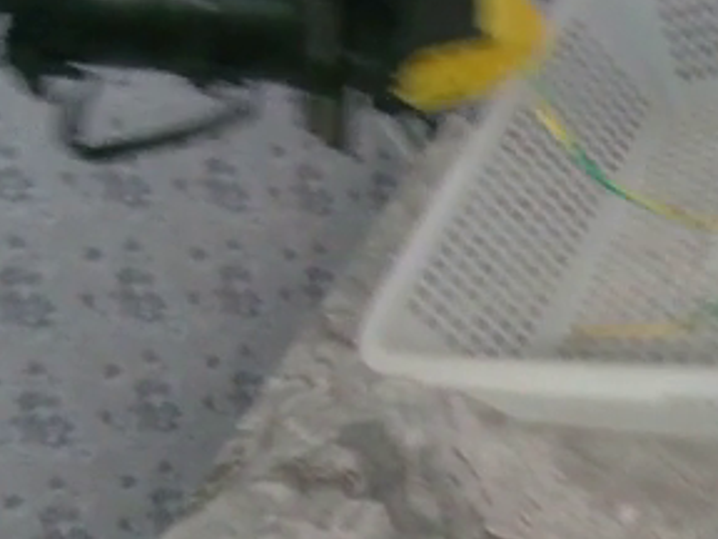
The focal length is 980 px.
Depth reading at the surface at 61,170? Answer in a sentence. From the viewpoint of this photo, the surface at 61,170 is 0.739 metres away.
What's the distance between the surface at 125,86 and the surface at 522,230? Answer in a sentence. The distance from the surface at 125,86 to the surface at 522,230 is 0.338 metres.
What depth does the camera see the surface at 198,228 at? Answer in a sentence. The surface at 198,228 is at a depth of 0.807 metres.
Which one is closer up, the surface at 312,188 or the surface at 18,46? Answer in a sentence. In the depth comparison of the surface at 312,188 and the surface at 18,46, the closer one is the surface at 18,46.
How far does the surface at 522,230 lie from the point of view of this shot? Answer in a sentence. The photo places the surface at 522,230 at a depth of 0.596 metres.
